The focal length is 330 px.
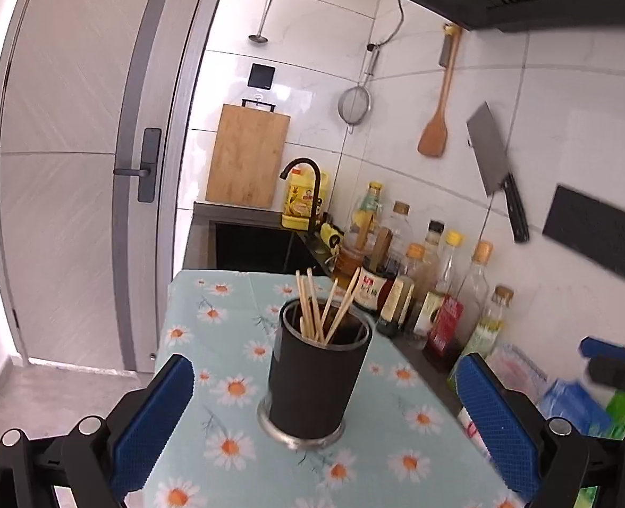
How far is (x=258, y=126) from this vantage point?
1.11 m

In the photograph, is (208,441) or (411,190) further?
(411,190)

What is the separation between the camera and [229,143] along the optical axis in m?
1.10

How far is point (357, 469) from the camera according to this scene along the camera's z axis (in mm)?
339

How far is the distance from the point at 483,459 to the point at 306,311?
342 millimetres

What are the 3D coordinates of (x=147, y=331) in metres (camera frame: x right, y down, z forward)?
(-0.757, 0.343, 1.338)

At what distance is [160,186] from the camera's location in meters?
1.12

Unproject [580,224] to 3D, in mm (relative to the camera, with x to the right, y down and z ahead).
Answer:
(394, -48, 365)

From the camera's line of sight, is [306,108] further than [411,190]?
Yes

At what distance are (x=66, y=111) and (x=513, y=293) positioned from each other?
1.46 meters

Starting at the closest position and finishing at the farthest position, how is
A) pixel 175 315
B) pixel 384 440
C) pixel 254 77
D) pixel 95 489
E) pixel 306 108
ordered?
pixel 95 489 < pixel 384 440 < pixel 175 315 < pixel 254 77 < pixel 306 108

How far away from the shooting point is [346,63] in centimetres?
111.0

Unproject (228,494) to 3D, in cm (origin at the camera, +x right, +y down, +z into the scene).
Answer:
(-9.4, 25.6, 27.5)

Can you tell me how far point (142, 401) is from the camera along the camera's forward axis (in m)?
0.08

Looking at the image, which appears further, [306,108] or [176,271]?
[176,271]

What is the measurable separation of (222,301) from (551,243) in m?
0.62

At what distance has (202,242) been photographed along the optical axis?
941 mm

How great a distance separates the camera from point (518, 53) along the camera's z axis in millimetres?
460

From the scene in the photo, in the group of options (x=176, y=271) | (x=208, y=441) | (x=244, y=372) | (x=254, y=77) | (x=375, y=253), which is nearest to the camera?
(x=208, y=441)

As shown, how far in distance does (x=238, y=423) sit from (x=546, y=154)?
2.048ft

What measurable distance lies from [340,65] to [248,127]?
1.401 feet

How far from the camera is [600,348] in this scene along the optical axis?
0.607ft

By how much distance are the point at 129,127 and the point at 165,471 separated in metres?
1.13
